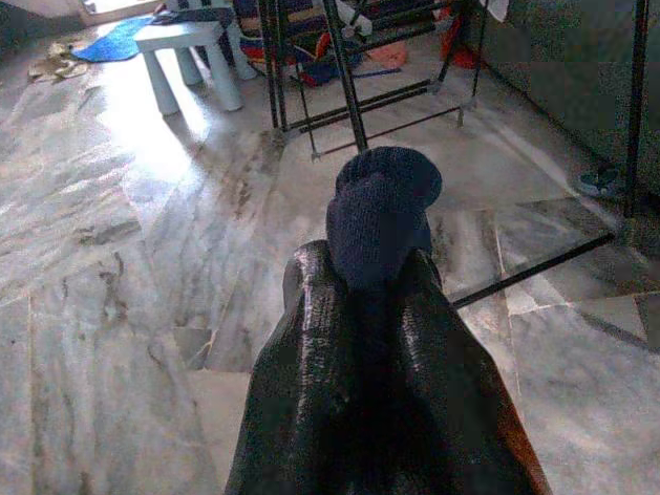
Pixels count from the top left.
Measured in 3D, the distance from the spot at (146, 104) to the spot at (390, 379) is 1777 mm.
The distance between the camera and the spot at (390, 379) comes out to 66 mm.
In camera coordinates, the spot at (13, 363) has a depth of 911 mm.
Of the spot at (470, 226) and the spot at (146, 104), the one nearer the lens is the spot at (470, 226).
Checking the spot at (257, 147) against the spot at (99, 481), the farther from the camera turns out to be the spot at (257, 147).
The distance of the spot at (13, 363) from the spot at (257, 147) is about 827 mm.
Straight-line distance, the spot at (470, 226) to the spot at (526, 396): 412 mm.
